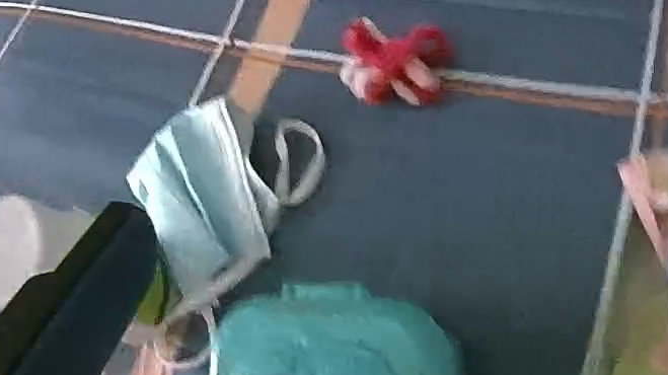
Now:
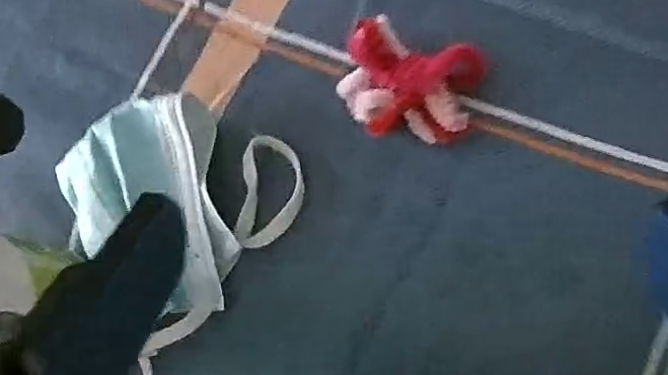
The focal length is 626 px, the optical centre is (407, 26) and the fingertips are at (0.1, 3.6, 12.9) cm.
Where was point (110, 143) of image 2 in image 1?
[172, 145]
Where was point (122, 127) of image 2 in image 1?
[179, 132]
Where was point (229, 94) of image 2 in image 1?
[262, 100]
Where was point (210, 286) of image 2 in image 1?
[256, 239]
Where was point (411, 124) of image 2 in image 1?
[397, 91]
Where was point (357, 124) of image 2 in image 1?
[359, 100]
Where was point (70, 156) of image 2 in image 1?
[139, 163]
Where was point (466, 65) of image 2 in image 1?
[434, 43]
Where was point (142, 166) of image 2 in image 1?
[197, 158]
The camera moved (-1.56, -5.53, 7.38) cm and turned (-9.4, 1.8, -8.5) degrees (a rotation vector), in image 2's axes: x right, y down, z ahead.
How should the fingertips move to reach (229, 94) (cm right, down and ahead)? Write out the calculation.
Same point in image 1: (262, 100)
Lens distortion: small
Corrected for the turn = (262, 100) rotated by (9.4, -1.8, 8.5) degrees = (240, -26)
Disparity in y = -26 - 94 = -120 px
Pixels from centre = -26 - 26 = -52 px
Depth = (focal length × move down - pixels from centre × move ahead) / disparity = (626 × (-5.53) - (-52) × 7.38) / (-120) = (-3461.78 - (-383.76)) / (-120) = -3078.02 / (-120) = 25.7 cm
Right of the camera ≈ -7.6 cm
Down from the camera ≈ 2.9 cm
From the fingertips = (right, down, depth) - fingertips = (-7.6, 2.9, 25.7) - (0.1, 3.6, 12.9) = (-7.7, -0.7, 12.8) cm
If I closed now, would that point be between the fingertips? no
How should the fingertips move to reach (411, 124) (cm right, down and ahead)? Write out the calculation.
Same point in image 1: (397, 91)
Lens distortion: small
Corrected for the turn = (397, 91) rotated by (9.4, -1.8, 8.5) degrees = (376, -15)
Disparity in y = -15 - 124 = -139 px
Pixels from centre = -15 - 26 = -41 px
Depth = (focal length × move down - pixels from centre × move ahead) / disparity = (626 × (-5.53) - (-41) × 7.38) / (-139) = (-3461.78 - (-302.58)) / (-139) = -3159.2 / (-139) = 22.7 cm
Right of the camera = (x - centre x) × depth / focal length = (411 - 407) × 22.7 / 626 = 0.1 cm
Down from the camera = (y - centre y) × depth / focal length = (124 - 26) × 22.7 / 626 = 3.6 cm
From the fingertips = (right, down, depth) - fingertips = (0.1, 3.6, 22.7) - (0.1, 3.6, 12.9) = (0.0, 0.0, 9.8) cm
If I closed now, would that point be between the fingertips? no
